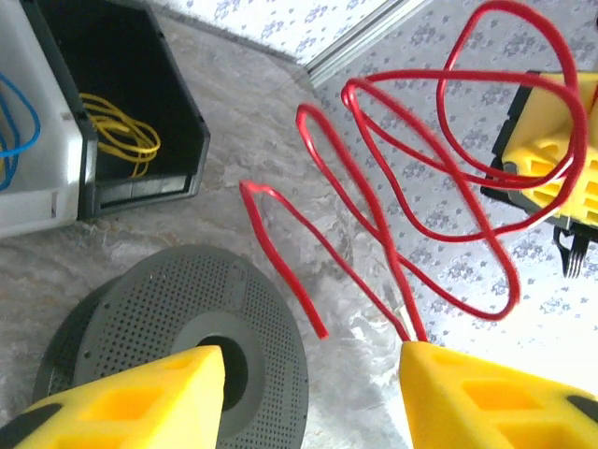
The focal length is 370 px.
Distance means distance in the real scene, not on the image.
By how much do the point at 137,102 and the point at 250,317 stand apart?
24.1cm

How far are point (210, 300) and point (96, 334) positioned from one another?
0.288ft

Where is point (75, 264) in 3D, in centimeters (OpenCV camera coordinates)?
(-17.9, 3.1, 28.4)

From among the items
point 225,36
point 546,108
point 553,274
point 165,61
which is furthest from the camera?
point 553,274

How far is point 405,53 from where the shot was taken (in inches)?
29.26

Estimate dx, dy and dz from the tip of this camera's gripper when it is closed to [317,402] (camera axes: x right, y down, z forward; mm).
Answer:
(15, 175, 339)

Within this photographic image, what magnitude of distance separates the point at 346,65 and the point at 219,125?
44.8cm

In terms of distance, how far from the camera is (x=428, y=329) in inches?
31.95

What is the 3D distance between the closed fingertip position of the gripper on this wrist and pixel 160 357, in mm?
183

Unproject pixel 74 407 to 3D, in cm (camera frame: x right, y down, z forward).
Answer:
(-4.0, 3.2, 6.3)

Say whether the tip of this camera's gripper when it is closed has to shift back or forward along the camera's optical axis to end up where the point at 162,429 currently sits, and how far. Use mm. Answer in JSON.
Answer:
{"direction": "back", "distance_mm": 35}

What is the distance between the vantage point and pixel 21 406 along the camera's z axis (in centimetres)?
22.9

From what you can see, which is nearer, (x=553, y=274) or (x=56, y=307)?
(x=56, y=307)

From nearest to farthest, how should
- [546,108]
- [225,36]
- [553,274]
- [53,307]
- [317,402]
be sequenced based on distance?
[546,108] → [53,307] → [317,402] → [225,36] → [553,274]

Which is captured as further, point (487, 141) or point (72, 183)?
point (487, 141)

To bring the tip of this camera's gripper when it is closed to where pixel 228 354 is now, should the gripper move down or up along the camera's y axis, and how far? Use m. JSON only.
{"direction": "down", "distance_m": 0.069}

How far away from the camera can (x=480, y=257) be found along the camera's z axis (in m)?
0.73

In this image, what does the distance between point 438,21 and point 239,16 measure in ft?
1.27

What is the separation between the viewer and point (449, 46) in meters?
0.70

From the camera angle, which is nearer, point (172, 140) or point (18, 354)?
point (18, 354)

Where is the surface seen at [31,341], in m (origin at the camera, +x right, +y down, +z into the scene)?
(-0.184, 0.079, 0.245)

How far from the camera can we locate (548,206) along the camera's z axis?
0.498 ft

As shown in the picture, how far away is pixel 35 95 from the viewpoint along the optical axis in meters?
0.24

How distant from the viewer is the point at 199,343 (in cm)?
27.9

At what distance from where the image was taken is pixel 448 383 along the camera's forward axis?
0.07 metres

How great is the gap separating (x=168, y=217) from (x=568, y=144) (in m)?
0.34

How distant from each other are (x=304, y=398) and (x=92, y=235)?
230 millimetres
